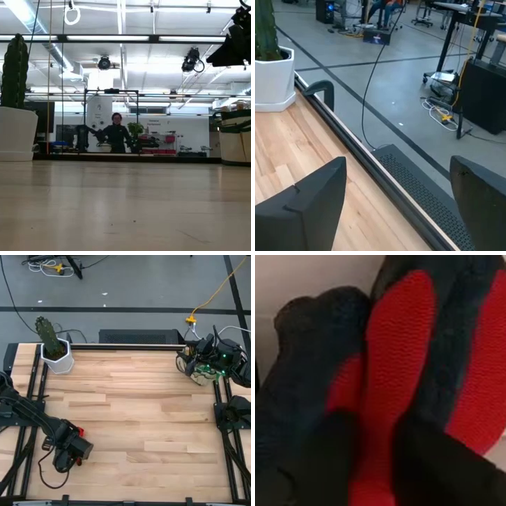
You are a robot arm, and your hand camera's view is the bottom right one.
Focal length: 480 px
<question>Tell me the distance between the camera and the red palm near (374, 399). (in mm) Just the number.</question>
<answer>103</answer>
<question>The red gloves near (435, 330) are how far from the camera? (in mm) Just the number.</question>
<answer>108</answer>
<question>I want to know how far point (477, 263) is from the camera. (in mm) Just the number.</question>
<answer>117</answer>
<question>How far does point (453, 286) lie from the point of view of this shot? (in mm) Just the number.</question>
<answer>113</answer>
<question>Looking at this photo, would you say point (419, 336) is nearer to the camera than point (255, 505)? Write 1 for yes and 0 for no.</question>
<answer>0</answer>
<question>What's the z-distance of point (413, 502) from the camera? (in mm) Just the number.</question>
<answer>87</answer>
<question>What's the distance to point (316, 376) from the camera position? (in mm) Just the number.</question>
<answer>105</answer>
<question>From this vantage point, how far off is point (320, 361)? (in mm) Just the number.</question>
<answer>107</answer>
